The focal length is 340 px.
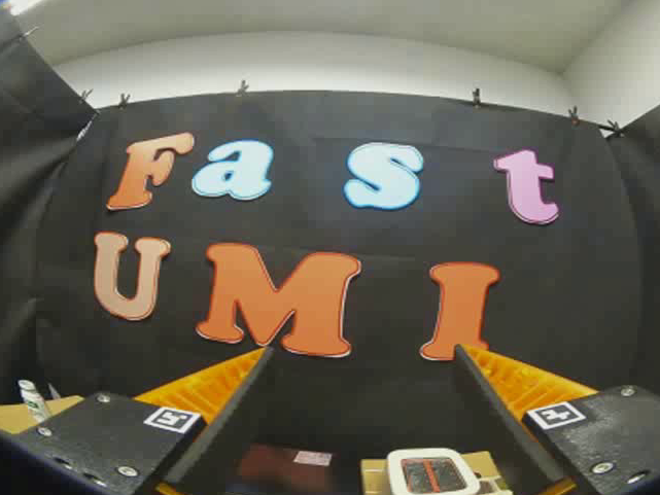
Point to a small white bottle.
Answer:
(32,400)

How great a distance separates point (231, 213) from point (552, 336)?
0.884m

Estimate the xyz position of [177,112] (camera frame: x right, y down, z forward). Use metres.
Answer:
(-0.518, -0.498, 0.954)

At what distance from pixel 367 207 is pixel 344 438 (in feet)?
2.113

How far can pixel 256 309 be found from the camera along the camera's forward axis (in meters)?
0.761

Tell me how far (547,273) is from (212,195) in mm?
895

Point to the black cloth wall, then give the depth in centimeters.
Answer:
(378, 405), 68.7 centimeters

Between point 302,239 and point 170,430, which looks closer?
point 170,430

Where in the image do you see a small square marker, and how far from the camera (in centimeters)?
(171, 419), 7.8 centimeters

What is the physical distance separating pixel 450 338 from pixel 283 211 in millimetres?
523

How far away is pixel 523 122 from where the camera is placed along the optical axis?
0.838 meters

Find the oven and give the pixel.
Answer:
(291,488)

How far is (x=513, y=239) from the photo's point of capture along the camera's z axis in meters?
0.748

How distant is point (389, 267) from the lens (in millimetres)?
758

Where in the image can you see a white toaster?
(432,483)

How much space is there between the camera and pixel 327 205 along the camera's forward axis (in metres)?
0.809

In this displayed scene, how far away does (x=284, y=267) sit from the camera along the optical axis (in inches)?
30.69

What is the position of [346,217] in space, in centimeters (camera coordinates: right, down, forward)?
(3.8, -8.1, 79.7)

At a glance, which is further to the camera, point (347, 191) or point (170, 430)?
point (347, 191)

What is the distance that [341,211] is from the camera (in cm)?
80.2

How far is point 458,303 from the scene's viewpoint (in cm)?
72.3
